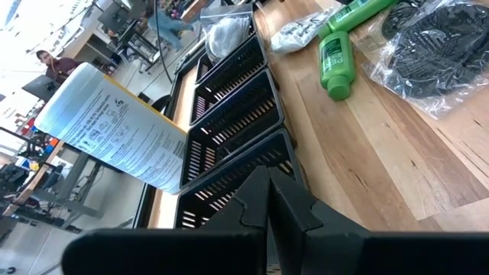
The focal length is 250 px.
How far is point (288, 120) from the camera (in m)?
0.305
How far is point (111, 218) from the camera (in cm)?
279.4
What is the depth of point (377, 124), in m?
0.227
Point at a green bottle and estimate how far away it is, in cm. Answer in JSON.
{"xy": [338, 73], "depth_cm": 26.9}
